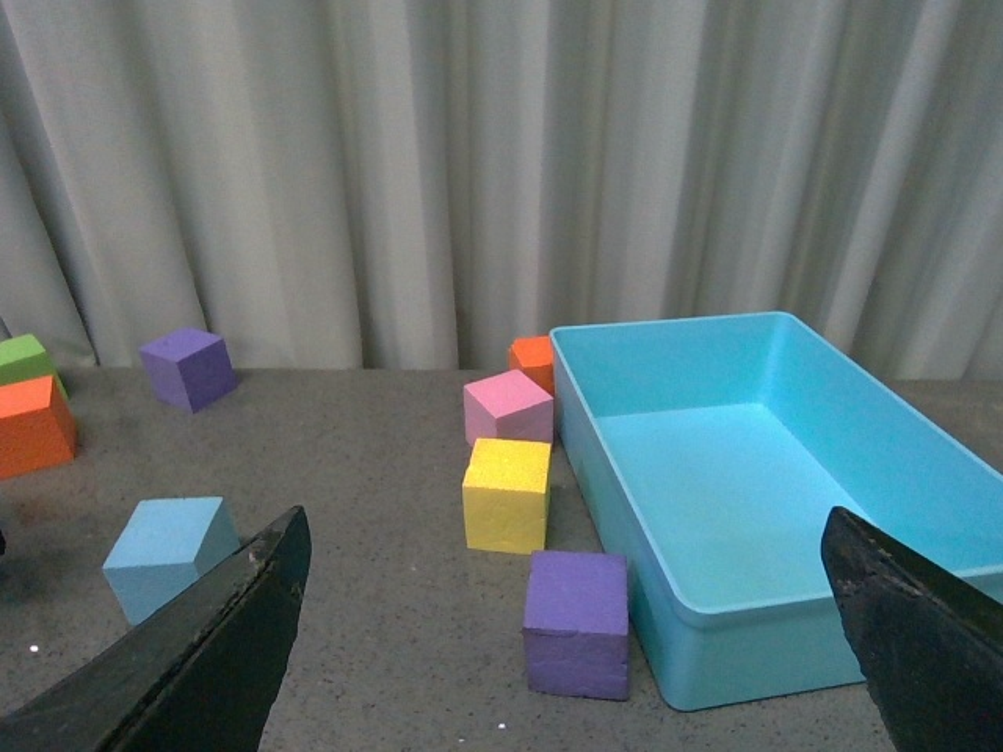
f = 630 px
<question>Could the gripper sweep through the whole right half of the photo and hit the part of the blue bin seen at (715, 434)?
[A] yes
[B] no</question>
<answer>[A] yes</answer>
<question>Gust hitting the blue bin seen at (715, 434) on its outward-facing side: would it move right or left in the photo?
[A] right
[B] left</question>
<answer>[B] left</answer>
